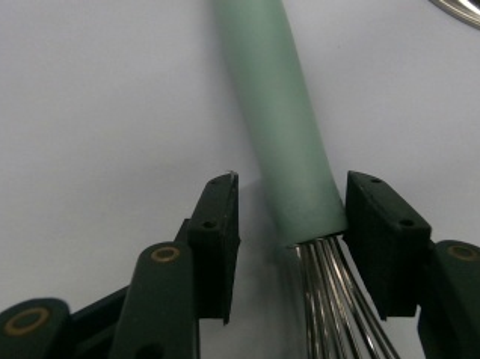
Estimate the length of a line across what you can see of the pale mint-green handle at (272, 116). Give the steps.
Real size ≈ 1.8 cm
Endpoints: (247, 124), (310, 106)
Size in the image = √((310 - 247)² + (124 - 106)²) = 66 px
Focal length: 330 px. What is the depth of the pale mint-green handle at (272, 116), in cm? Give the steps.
Depth = focal length × real size / size in the image = 330 × 1.8 / 66 = 9.0 cm
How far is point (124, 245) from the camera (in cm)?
11.5
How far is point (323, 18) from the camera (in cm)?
13.4
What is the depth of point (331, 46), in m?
0.133
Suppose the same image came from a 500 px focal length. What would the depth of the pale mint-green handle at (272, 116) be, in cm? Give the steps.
Depth = focal length × real size / size in the image = 500 × 1.8 / 66 = 13.6 cm
